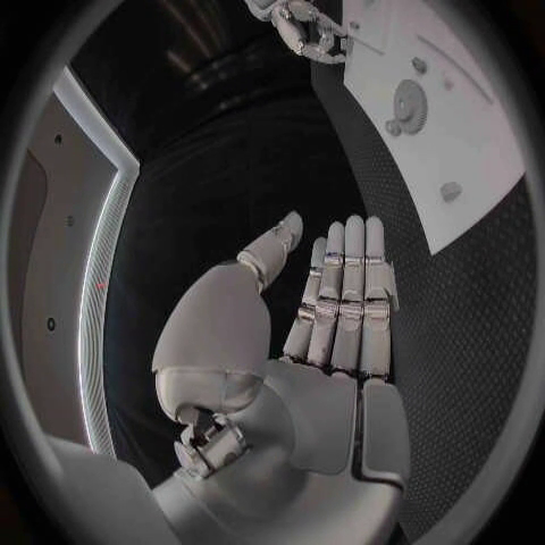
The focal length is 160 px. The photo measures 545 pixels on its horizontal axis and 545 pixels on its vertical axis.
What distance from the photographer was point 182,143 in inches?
45.27

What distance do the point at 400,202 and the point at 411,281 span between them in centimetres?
10.8

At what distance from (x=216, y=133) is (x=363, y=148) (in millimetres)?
1191

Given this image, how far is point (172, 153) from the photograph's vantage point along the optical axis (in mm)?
1158

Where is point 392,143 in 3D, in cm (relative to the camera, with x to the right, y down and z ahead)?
(19.4, -17.1, 17.9)

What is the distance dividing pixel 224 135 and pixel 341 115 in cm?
95.5

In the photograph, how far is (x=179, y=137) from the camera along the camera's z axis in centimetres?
120.7

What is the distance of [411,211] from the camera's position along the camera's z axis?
7.11 inches

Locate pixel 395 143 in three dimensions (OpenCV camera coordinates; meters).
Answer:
(0.194, -0.166, 0.171)

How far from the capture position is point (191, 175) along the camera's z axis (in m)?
0.954

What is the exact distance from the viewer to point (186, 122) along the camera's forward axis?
1.099 meters

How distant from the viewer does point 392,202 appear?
0.230 m

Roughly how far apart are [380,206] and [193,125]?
1.707 m

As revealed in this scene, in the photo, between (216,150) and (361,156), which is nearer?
(361,156)

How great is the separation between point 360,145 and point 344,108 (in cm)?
12.3

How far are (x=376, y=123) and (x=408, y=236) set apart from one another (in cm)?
18.0

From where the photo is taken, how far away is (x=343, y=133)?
0.374 metres

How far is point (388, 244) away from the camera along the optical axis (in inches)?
10.39

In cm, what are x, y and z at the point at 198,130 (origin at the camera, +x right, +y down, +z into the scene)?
(-72.3, -108.1, 113.3)

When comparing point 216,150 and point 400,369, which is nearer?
point 400,369
